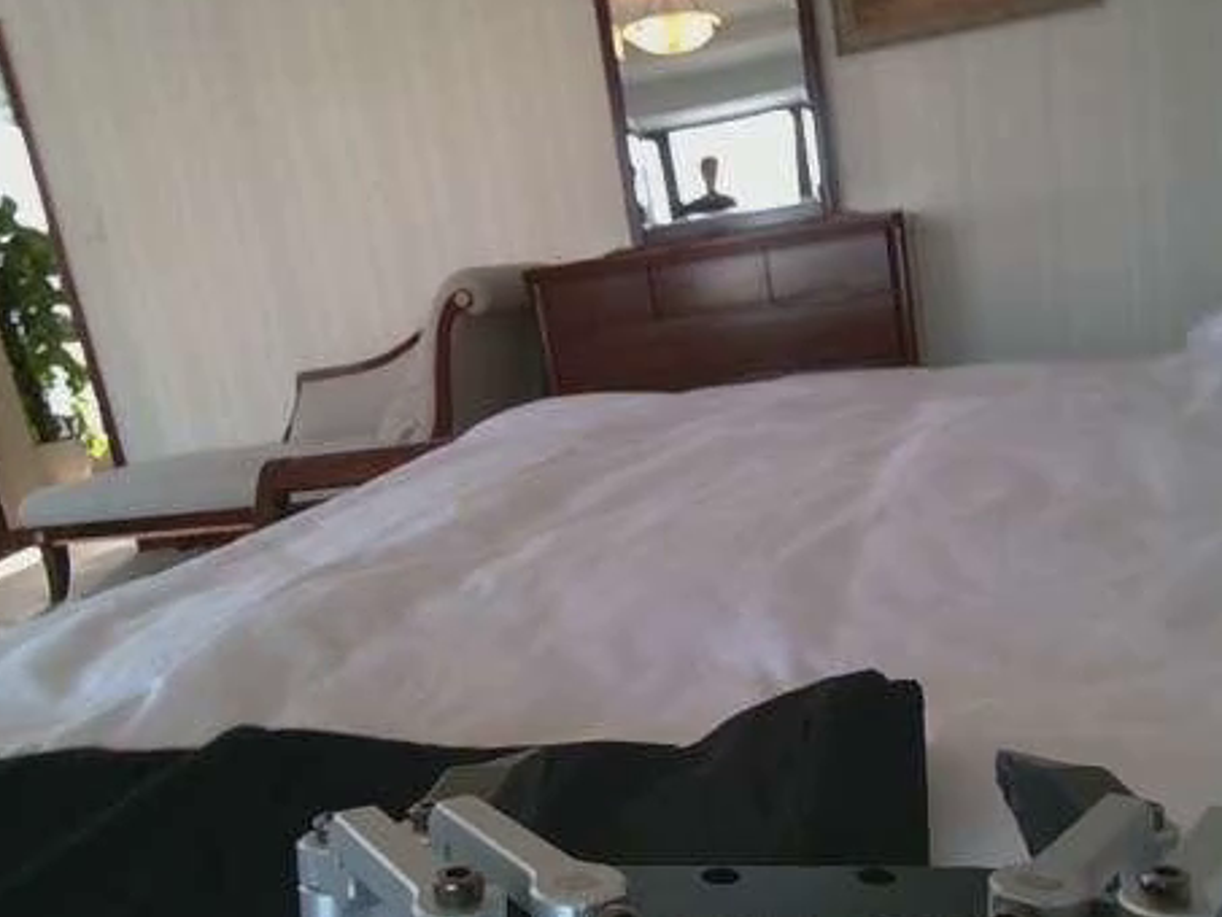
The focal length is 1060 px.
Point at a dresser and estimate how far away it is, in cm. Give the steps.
Location: (783, 298)
Edges: (540, 326), (910, 286)
Apparent size = √((910 - 540)² + (326 - 286)²) = 372 px
Real size ≈ 113.3 cm
Distance = focal length · real size / apparent size = 1060 · 113.3 / 372 = 322.8 cm
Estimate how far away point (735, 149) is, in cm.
343.3
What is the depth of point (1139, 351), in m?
3.332
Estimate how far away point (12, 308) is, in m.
4.767
